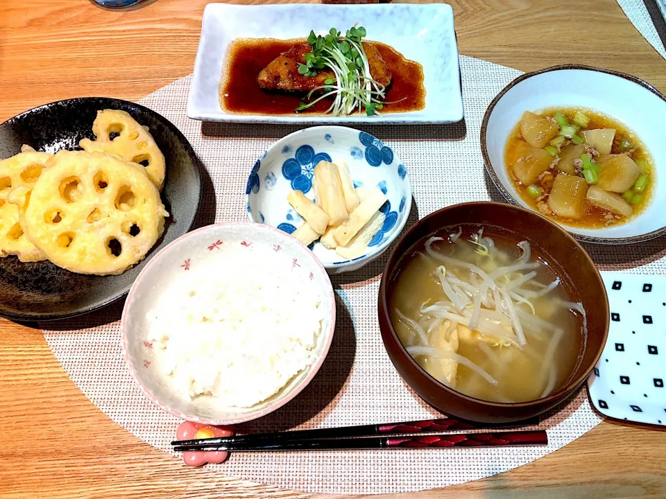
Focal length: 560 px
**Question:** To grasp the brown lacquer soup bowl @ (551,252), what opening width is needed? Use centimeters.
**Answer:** roughly 12 cm

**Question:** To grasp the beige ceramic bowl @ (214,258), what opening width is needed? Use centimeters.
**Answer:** roughly 12 cm

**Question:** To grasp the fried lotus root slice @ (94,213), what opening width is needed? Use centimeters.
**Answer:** roughly 9 cm

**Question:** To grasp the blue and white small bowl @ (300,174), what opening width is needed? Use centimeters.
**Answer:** roughly 10 cm

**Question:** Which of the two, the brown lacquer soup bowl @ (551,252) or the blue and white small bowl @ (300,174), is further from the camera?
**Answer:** The blue and white small bowl is farther.

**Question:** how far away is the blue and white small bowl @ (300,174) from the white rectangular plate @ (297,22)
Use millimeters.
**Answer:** It's about 155 mm.

